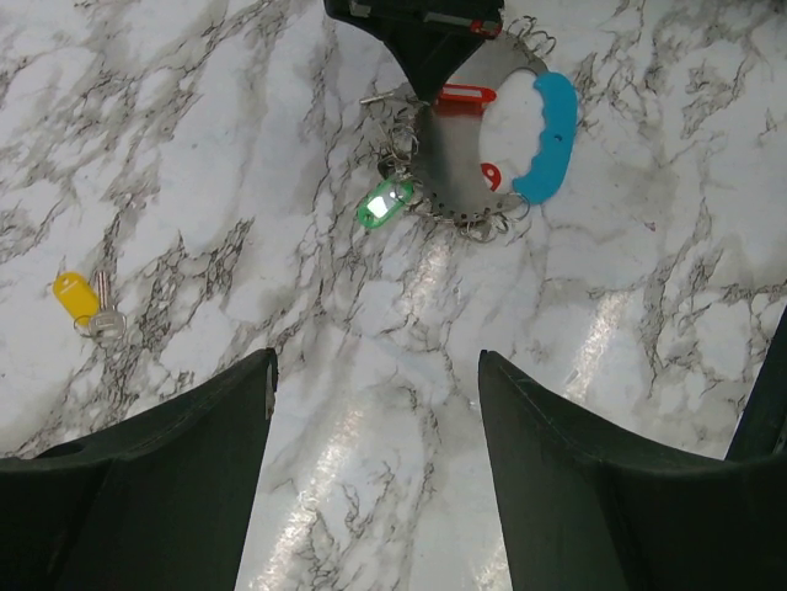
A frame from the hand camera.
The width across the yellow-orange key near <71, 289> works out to 2.4 centimetres.
